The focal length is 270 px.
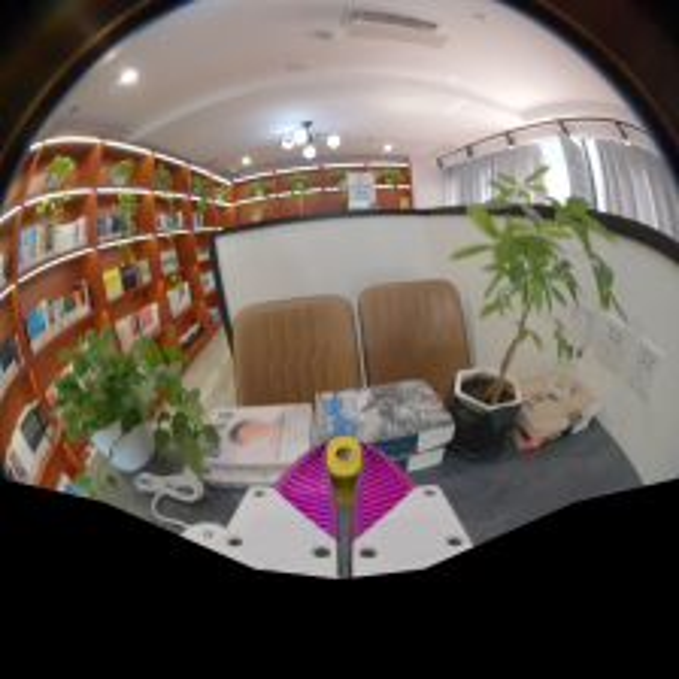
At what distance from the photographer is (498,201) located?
0.929 ft

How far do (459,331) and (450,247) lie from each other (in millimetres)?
421

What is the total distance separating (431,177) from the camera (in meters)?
3.910

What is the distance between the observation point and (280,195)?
4038mm

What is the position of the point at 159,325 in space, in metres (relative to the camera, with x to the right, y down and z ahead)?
(-1.699, -0.120, 2.065)

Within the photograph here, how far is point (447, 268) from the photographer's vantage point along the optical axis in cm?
117.7

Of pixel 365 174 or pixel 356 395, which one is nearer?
pixel 356 395

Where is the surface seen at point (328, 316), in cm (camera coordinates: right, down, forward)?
(-3.6, -7.0, 84.1)

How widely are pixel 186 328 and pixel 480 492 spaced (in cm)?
315.3

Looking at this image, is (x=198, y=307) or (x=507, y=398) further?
(x=198, y=307)

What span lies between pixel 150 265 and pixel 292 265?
1.639 metres

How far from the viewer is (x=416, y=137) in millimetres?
2667

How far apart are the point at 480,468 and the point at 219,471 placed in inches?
17.19

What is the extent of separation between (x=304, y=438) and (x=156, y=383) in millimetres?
260

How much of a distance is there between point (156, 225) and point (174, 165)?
1011mm

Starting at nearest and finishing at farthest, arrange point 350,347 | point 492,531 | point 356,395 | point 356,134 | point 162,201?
point 492,531 < point 356,395 < point 350,347 < point 162,201 < point 356,134

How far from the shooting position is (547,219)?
18.77 inches

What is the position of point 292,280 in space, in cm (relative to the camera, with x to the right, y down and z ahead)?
(-24.8, -30.4, 134.7)

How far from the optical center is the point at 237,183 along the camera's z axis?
12.701ft

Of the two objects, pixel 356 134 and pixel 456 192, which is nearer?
pixel 356 134

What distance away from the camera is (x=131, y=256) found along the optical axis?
1590mm

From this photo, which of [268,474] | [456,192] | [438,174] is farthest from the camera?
[438,174]

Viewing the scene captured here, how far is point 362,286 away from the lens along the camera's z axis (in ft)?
4.558
